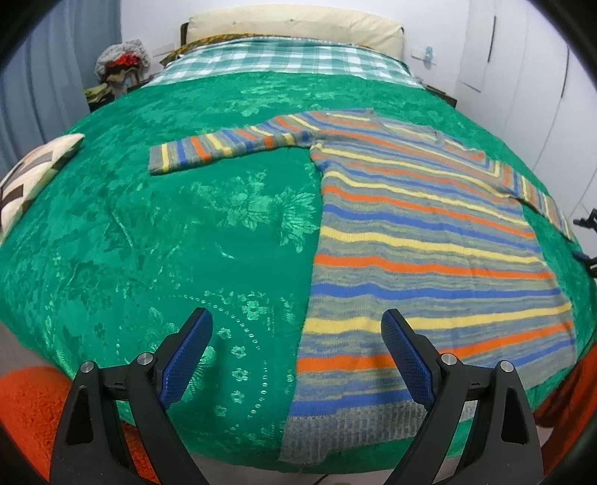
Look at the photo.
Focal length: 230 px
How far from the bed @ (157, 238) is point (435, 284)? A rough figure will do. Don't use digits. twenty-four centimetres
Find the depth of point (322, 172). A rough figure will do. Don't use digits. twenty-five centimetres
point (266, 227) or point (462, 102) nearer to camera point (266, 227)
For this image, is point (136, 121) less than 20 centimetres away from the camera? no
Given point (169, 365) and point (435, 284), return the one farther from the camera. point (435, 284)
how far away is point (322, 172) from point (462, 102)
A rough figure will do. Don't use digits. two hundred thirteen centimetres
